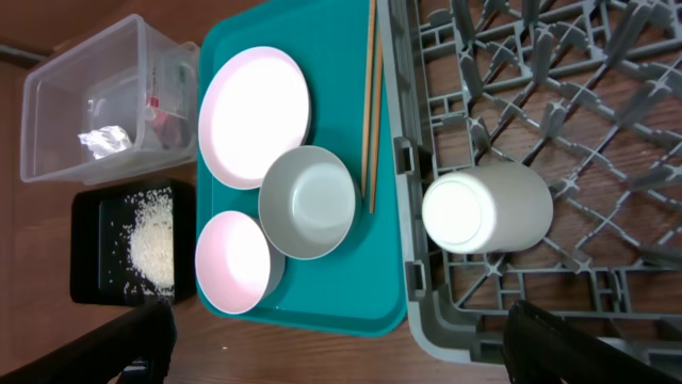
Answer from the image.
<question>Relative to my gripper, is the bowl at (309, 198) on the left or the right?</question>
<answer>Left for the bowl at (309, 198).</answer>
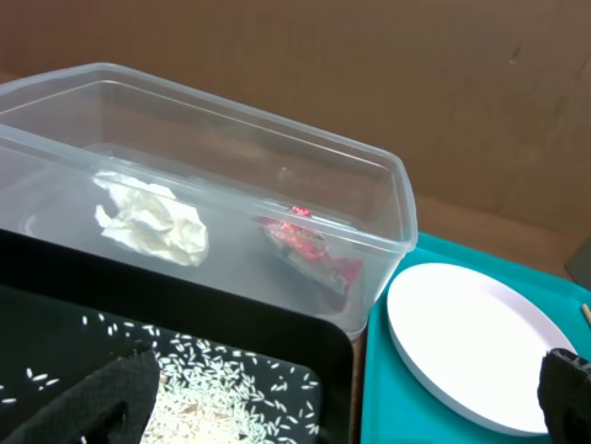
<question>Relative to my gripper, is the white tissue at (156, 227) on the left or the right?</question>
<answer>Left for the white tissue at (156, 227).</answer>
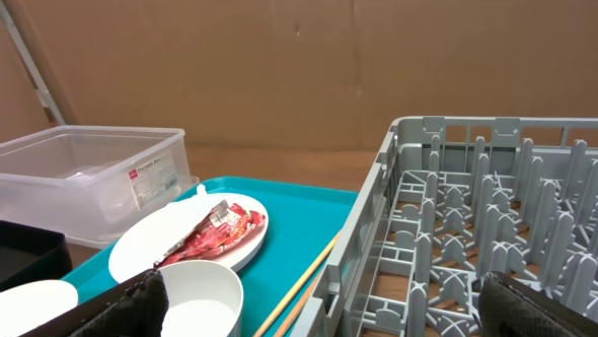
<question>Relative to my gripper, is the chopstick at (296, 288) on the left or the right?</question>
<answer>Left for the chopstick at (296, 288).</answer>
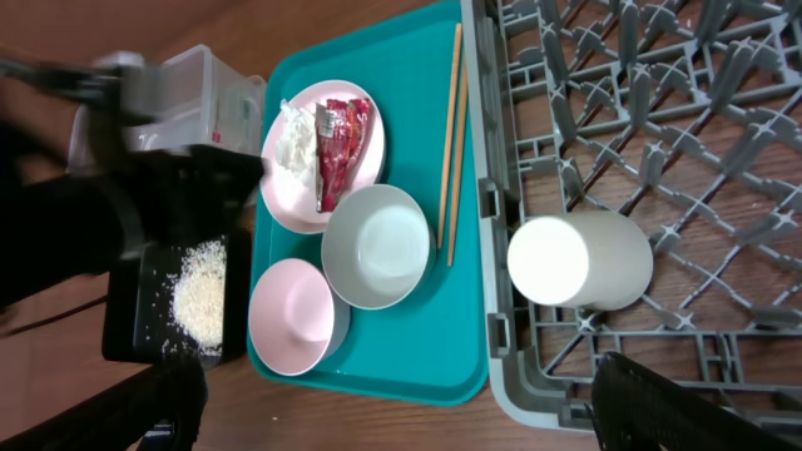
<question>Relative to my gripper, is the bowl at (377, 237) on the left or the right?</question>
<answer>Left for the bowl at (377, 237).</answer>
